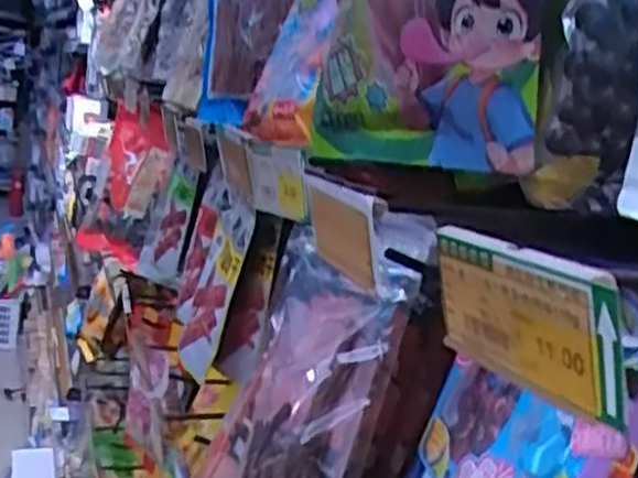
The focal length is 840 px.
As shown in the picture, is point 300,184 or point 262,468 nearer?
point 300,184

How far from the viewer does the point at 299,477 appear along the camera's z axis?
19.14 inches

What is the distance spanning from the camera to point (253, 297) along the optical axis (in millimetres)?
715

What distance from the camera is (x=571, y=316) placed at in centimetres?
23.1

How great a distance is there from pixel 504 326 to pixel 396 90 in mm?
262

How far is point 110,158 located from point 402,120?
973 mm

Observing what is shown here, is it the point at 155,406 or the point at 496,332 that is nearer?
the point at 496,332

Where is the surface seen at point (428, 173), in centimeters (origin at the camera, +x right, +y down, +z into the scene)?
(6.8, -4.1, 52.4)

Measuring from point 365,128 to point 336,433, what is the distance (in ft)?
0.610

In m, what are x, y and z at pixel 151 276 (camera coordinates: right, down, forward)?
(-0.250, 0.057, 1.242)

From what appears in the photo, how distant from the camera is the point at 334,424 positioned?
1.604 ft

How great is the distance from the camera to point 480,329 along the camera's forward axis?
0.278 meters

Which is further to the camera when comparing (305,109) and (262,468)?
(305,109)

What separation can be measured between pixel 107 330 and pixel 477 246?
51.40 inches

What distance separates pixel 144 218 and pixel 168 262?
0.248m

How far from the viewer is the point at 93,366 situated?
1.613 meters

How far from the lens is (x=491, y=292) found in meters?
0.268

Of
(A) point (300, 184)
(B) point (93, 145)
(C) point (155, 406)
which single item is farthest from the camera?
(B) point (93, 145)

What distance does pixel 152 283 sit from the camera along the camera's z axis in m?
1.257

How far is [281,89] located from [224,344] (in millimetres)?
232

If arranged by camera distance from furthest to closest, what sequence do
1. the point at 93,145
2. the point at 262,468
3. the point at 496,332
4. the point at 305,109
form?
1. the point at 93,145
2. the point at 305,109
3. the point at 262,468
4. the point at 496,332

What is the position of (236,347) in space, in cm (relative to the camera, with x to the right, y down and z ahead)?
(-7.2, 9.4, 72.8)

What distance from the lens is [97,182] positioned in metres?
1.758
